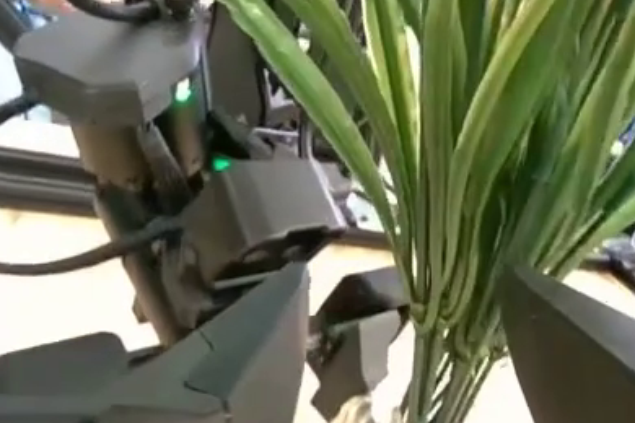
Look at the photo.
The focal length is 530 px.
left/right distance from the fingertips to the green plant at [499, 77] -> 1.2 cm to the right
